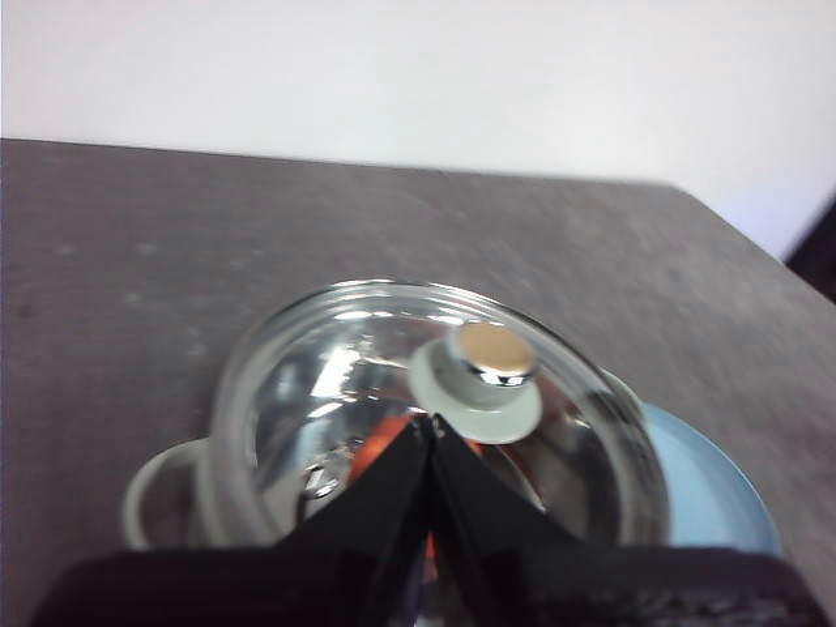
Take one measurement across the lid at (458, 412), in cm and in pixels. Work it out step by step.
Actual size ~ 24.4 cm
Edges: (214, 412), (638, 412)
Apparent size = 638 - 214 = 424 px
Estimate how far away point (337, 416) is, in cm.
33.7
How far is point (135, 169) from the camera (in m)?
0.658
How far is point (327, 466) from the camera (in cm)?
31.4
